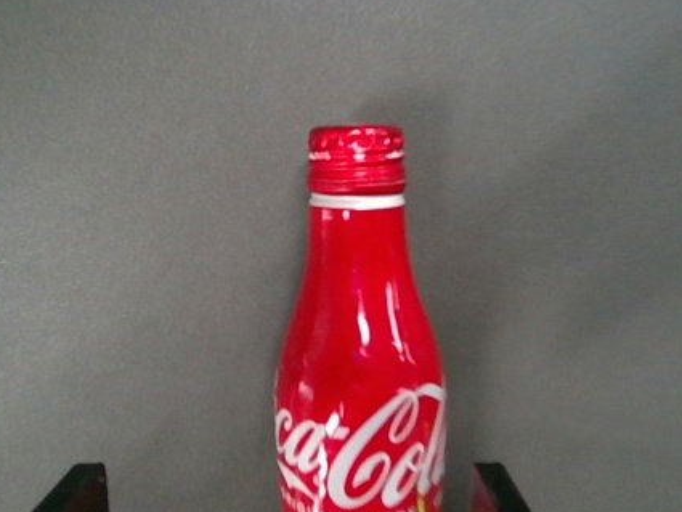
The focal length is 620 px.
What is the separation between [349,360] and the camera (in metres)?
0.153

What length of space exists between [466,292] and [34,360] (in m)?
0.147

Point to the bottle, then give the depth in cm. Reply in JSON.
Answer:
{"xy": [358, 360], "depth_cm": 15.3}

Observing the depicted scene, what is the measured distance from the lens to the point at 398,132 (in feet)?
0.523

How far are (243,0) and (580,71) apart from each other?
0.107 meters

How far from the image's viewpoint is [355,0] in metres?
0.189

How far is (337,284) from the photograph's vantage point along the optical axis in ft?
0.514

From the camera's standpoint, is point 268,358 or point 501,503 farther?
point 268,358

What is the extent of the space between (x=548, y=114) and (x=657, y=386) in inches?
3.98

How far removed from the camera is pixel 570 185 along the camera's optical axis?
20.1cm

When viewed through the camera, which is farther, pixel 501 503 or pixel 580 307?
pixel 580 307

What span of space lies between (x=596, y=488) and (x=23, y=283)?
0.691ft

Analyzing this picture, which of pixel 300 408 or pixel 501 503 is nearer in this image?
pixel 501 503

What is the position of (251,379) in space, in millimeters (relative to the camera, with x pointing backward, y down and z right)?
(-209, 42, -31)

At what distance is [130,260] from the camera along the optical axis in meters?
0.201

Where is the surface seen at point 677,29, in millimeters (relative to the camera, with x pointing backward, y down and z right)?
(-194, -70, 104)

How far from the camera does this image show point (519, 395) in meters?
0.214

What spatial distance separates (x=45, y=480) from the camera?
0.699ft
